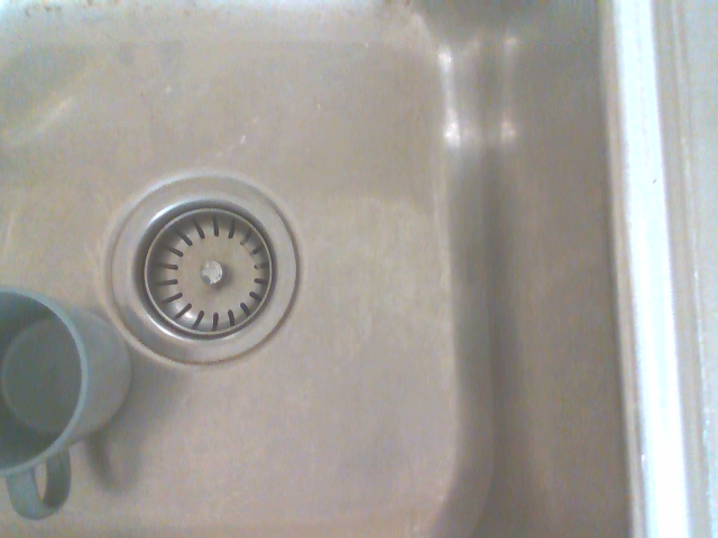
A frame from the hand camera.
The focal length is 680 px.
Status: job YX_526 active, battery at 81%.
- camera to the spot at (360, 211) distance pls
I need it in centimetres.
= 39.7
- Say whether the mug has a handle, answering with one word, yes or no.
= Yes
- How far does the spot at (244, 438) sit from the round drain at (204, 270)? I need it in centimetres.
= 10.1
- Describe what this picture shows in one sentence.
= A grey-green mug lies on its side in a stainless steel sink, next to a round drain with a slotted strainer.
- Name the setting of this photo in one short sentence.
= It is the inside of a metal sink.
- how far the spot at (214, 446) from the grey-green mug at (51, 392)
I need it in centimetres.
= 9.9
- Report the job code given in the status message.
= YX_526
